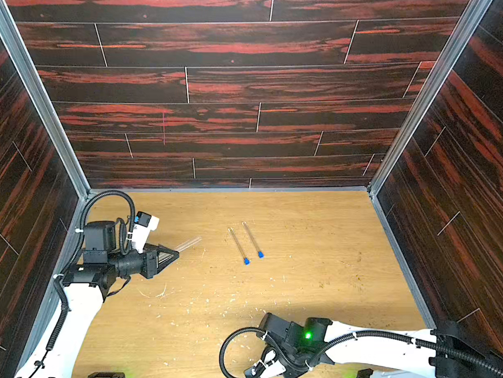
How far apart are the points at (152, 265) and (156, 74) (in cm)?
55.7
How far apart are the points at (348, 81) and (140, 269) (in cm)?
80.6
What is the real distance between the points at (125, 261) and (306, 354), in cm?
41.5
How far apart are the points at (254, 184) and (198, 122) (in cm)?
37.0
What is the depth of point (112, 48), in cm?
83.2
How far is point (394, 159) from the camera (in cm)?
110.7
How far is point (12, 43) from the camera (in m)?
0.798
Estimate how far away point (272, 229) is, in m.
1.105
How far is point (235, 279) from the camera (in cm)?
96.8
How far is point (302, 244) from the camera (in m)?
1.063
